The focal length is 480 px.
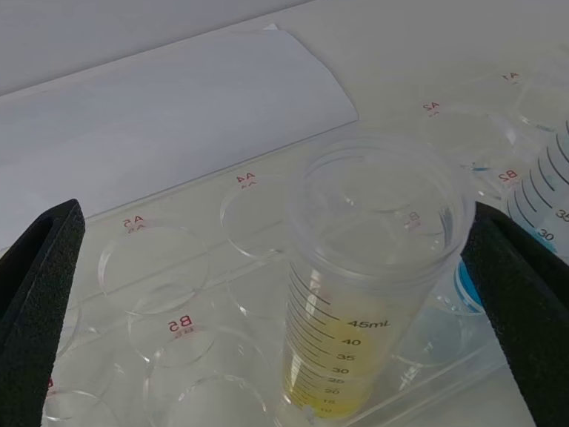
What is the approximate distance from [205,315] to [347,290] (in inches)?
4.97

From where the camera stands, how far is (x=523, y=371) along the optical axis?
0.318 feet

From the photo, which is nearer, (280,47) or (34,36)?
(34,36)

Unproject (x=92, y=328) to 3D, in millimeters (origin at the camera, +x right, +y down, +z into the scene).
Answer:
(-80, 48, 190)

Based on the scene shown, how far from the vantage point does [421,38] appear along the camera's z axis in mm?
329

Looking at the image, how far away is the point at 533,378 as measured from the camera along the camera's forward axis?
0.09 m

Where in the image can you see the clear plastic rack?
(209, 381)

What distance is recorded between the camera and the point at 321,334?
0.10 meters

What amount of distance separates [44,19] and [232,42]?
0.374ft

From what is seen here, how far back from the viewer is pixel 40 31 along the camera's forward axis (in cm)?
26.4

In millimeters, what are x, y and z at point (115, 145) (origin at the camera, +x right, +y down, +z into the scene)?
(-92, -37, 252)

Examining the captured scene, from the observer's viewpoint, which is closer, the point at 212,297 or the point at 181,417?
the point at 181,417

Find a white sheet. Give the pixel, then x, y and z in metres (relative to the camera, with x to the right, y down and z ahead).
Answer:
(61, 144), at (-0.122, -0.038, 0.250)

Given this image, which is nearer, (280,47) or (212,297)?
(212,297)

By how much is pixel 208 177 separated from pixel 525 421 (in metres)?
0.17

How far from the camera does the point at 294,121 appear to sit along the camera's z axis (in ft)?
0.89

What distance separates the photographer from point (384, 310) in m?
0.09

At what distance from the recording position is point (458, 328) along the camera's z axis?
0.20 meters

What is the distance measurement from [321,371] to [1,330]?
7.1 centimetres
